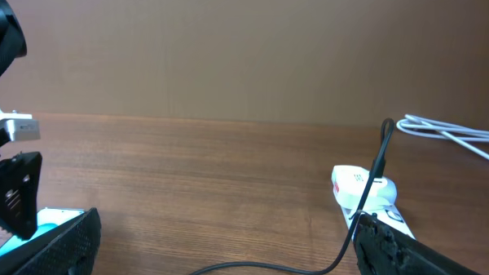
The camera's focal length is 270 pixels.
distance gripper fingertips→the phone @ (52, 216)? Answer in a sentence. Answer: The Euclidean distance from the gripper fingertips to the phone @ (52, 216) is 347 millimetres.
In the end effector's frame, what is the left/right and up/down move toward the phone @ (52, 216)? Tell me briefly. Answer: Move the gripper 231 millimetres left and 175 millimetres down.
